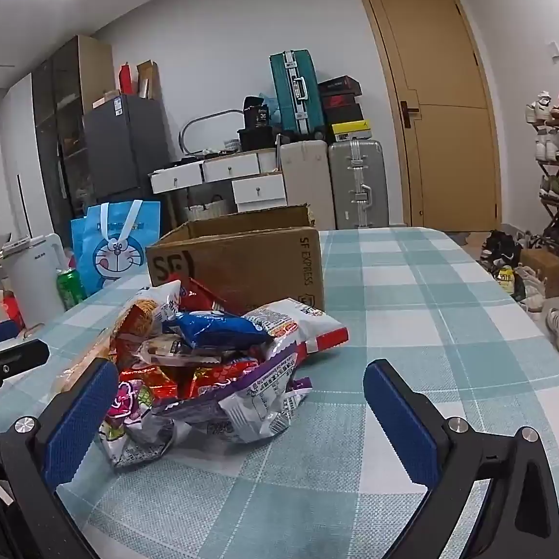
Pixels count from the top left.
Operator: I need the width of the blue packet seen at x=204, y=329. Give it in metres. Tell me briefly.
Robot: The blue packet seen at x=204, y=329 is roughly 0.030 m across.
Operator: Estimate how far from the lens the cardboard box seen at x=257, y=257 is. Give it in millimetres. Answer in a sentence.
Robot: Relative to the camera, the cardboard box seen at x=257, y=257 sits at a depth of 344 mm.
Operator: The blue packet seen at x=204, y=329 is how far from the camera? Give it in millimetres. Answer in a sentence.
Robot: Along the camera's viewing axis, the blue packet seen at x=204, y=329 is 224 mm out.
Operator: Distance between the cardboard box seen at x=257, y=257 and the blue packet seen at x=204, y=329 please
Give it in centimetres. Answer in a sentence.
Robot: A straight line from the cardboard box seen at x=257, y=257 to the blue packet seen at x=204, y=329 would be 14.4 cm long.
